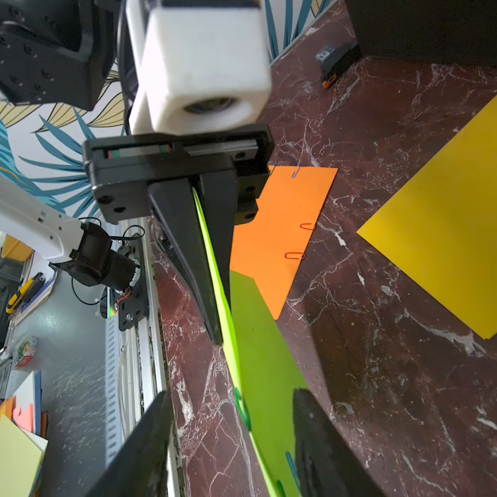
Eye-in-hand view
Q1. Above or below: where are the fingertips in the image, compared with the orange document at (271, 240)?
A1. Below

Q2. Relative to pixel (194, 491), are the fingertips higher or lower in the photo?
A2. Higher

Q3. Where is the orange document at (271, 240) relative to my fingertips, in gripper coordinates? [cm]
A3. Right: 5.7 cm, down: 8.7 cm, forward: 30.1 cm

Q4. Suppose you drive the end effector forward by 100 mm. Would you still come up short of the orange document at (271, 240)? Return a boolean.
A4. True

